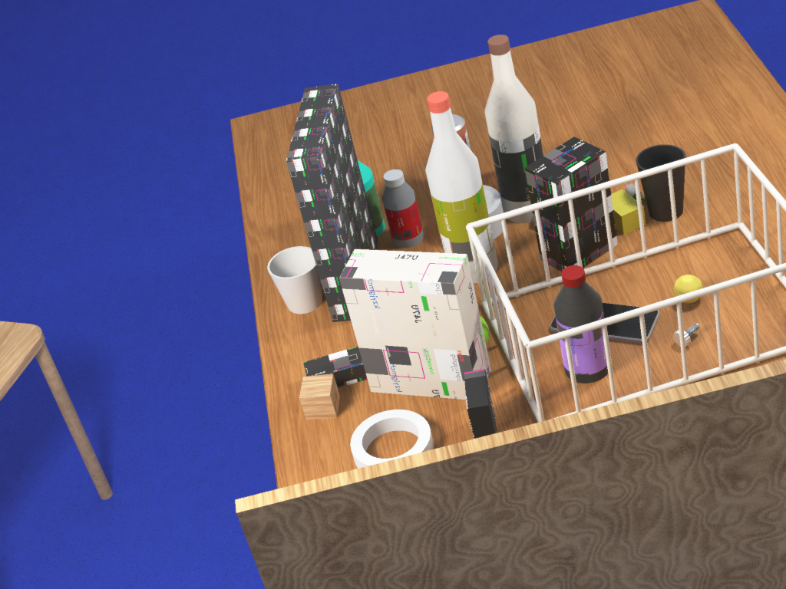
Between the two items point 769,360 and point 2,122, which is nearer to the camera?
point 769,360

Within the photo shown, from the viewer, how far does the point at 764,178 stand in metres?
1.978

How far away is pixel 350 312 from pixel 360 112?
77.1 centimetres

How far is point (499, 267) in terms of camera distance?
2.184 m

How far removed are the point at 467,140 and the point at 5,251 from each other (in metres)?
2.045

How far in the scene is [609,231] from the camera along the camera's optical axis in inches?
82.27

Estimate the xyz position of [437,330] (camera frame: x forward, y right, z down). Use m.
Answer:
(1.902, 0.058, 0.047)

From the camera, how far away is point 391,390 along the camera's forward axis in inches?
78.95

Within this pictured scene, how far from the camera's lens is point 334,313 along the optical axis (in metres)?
2.147

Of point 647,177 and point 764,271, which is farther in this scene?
point 647,177

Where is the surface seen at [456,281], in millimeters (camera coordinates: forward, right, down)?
(1849, 80, -16)

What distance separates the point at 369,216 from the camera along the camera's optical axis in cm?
225.1

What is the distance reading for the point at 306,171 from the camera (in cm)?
199.2

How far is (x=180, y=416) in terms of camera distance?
3281 millimetres

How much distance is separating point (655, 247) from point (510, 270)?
0.705 ft

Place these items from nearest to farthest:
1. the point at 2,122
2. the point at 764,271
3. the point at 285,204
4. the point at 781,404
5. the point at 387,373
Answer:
the point at 781,404 → the point at 764,271 → the point at 387,373 → the point at 285,204 → the point at 2,122

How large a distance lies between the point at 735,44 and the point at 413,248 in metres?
0.732

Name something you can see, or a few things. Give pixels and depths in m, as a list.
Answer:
- bolt (687, 334): 1.954 m
- bottle (511, 129): 2.155 m
